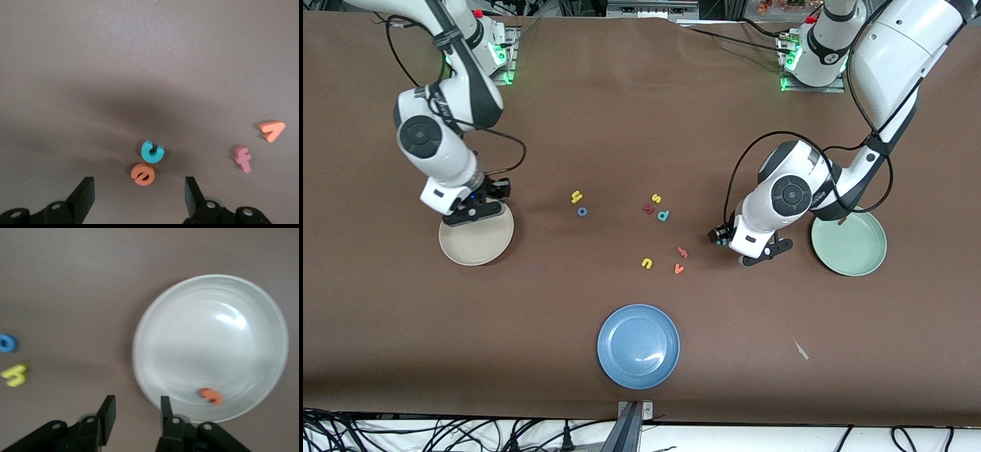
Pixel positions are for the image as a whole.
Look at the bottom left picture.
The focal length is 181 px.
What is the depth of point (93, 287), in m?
0.24
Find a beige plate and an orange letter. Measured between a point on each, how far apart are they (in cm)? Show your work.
Beige plate: pixel (177, 326), depth ~ 24.4 cm
Orange letter: pixel (211, 396), depth ~ 26.0 cm
Gap in the image plane ~ 11.1 cm
Depth gap = 26.0 - 24.4 = 1.6 cm
Distance = sqrt(gap in the image plane**2 + depth gap**2) = sqrt(11.1**2 + 1.6**2) = 11.2 cm
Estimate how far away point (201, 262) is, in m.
0.23
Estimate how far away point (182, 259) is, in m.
0.23
